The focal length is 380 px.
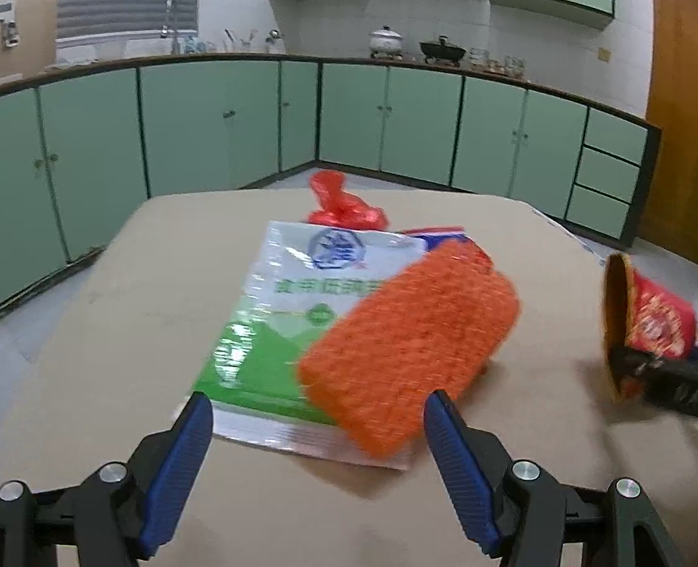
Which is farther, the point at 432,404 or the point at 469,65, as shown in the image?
the point at 469,65

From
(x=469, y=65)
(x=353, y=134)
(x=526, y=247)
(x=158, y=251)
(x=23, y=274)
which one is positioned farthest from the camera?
(x=353, y=134)

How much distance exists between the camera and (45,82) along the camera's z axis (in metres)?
0.81

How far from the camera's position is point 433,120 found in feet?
6.70

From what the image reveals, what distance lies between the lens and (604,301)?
0.21 m

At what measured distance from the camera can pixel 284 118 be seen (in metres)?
2.06

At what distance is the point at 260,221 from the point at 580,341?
33.4 centimetres

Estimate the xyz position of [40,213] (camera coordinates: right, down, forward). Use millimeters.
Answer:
(-1063, -259, 979)

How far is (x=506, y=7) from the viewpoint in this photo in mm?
1888

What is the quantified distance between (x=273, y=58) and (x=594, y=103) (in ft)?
5.78

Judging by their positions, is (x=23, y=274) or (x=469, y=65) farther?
(x=469, y=65)

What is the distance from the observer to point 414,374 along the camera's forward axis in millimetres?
168

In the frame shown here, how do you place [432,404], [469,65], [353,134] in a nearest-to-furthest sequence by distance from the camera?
[432,404] → [469,65] → [353,134]

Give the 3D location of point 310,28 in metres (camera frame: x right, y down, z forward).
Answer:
(-0.267, -2.050, 2.539)

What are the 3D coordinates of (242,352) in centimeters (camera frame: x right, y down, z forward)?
(-6.2, 4.0, 21.3)

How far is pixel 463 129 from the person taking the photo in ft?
6.52

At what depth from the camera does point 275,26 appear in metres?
2.35

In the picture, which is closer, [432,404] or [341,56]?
[432,404]

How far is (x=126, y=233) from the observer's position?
36.1 centimetres

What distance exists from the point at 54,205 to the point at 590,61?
3.00 m

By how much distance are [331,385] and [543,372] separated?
16.2cm

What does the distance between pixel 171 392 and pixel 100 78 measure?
139.4 cm

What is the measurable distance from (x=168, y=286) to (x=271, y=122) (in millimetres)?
1943
